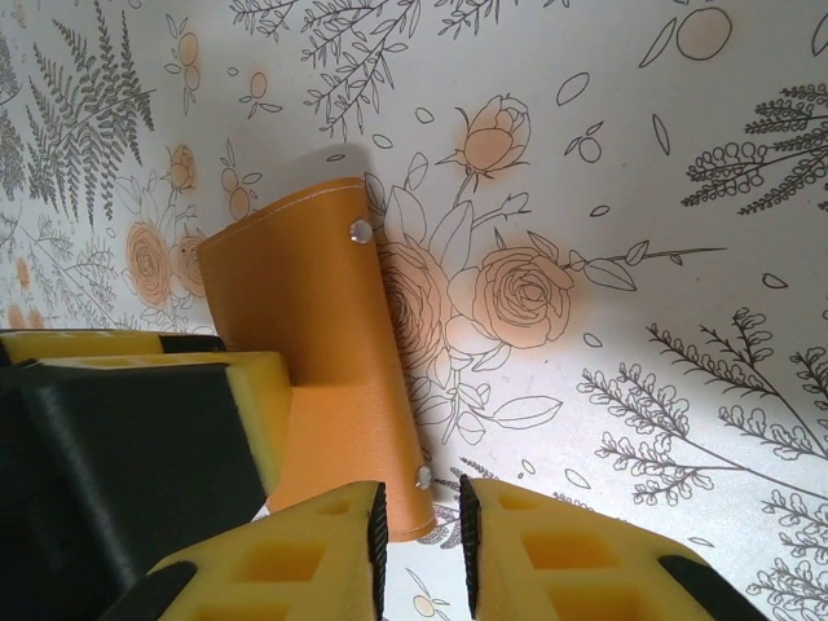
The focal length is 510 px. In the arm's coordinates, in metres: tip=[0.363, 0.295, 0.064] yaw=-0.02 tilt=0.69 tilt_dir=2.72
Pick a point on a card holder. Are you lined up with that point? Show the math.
Card holder: at (311, 324)
Going straight down, the gripper lands at: (536, 417)
Error right in the image ≈ -0.061 m
Error up in the image ≈ 0.022 m
Image right, in the arm's axes = (cos(yaw), sin(yaw)) = (cos(-0.02), sin(-0.02)) = (1.000, -0.020)
Image up, in the arm's axes = (-sin(yaw), cos(yaw)) = (0.020, 1.000)
Move = error right * image right + error up * image up = -0.061 * (1.000, -0.020) + 0.022 * (0.020, 1.000) = (-0.061, 0.023) m
Target = tip + move = (0.363, 0.295) + (-0.061, 0.023) = (0.302, 0.318) m
Distance to move = sqrt((-0.061)^2 + 0.023^2) = 0.065 m
Lined up (within 0.02 m)? 0.065 >= 0.02, so no
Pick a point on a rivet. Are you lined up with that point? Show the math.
Rivet: at (423, 478)
Going straight down, the gripper lands at: (536, 417)
Error right in the image ≈ -0.033 m
Error up in the image ≈ -0.025 m
Image right, in the arm's axes = (cos(yaw), sin(yaw)) = (cos(-0.02), sin(-0.02)) = (1.000, -0.020)
Image up, in the arm's axes = (-sin(yaw), cos(yaw)) = (0.020, 1.000)
Move = error right * image right + error up * image up = -0.033 * (1.000, -0.020) + (-0.025) * (0.020, 1.000) = (-0.034, -0.024) m
Target = tip + move = (0.363, 0.295) + (-0.034, -0.024) = (0.329, 0.271) m
Distance to move = sqrt((-0.034)^2 + (-0.024)^2) = 0.042 m
Lined up (within 0.02 m)? 0.042 >= 0.02, so no
